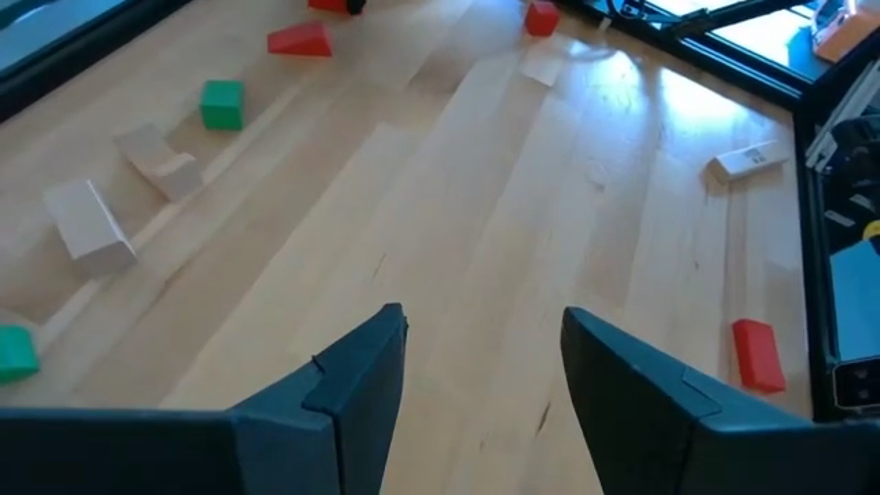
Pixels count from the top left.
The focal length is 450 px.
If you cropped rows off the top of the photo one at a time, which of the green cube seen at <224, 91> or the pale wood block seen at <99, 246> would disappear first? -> the green cube
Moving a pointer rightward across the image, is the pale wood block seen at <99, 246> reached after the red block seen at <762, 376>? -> no
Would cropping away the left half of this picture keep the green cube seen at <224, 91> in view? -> no
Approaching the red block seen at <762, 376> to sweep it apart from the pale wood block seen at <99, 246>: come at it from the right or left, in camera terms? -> left
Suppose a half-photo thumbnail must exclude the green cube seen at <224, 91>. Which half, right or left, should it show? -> right
